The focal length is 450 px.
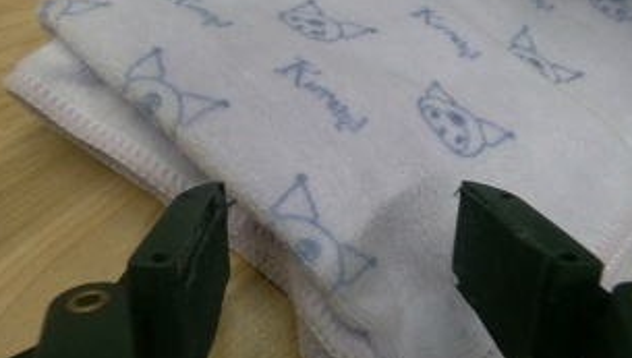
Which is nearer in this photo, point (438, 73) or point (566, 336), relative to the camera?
point (566, 336)

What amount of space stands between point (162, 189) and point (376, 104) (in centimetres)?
5.6

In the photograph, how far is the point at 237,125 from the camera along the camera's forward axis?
0.10 metres

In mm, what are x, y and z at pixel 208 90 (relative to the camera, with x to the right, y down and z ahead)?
(-25, -20, 101)

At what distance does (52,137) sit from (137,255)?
89mm

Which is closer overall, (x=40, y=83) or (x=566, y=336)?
(x=566, y=336)

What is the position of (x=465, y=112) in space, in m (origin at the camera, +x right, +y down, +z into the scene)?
(0.040, -0.018, 0.124)

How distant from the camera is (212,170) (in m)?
0.10

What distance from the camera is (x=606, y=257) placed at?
0.12 m

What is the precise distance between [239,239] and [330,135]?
32 mm

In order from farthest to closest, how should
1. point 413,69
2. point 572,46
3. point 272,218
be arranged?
point 572,46 → point 413,69 → point 272,218

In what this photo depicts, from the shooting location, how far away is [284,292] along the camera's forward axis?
0.12 metres

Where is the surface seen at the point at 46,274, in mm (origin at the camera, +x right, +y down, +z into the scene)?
(-71, 25, 114)

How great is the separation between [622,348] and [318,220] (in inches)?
2.10

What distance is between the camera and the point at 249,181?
9.3 centimetres

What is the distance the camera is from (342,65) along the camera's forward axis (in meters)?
0.12

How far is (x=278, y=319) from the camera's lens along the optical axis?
0.12m

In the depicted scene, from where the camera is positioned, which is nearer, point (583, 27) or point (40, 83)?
point (40, 83)

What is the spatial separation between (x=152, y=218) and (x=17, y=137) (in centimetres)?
5.0

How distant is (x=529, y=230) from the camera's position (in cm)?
7.7

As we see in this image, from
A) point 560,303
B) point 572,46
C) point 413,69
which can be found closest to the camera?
point 560,303

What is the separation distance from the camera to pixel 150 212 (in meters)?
0.13

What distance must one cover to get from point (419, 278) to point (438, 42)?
84 millimetres
